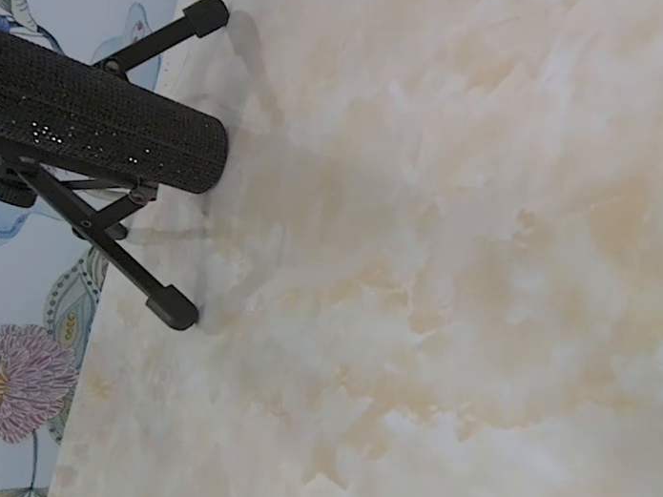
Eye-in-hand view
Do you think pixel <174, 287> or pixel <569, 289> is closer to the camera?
Looks like pixel <569, 289>.
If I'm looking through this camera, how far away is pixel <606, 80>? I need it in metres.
Somewhere near 0.146 meters.
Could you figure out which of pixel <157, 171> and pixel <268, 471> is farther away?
Looks like pixel <157, 171>.
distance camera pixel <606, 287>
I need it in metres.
It's 0.133 meters away.
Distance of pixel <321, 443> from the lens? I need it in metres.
Roughly 0.222 meters.
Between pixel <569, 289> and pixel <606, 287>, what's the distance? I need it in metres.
I'd say 0.010 meters.
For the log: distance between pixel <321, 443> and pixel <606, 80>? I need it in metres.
It comes to 0.143 meters.
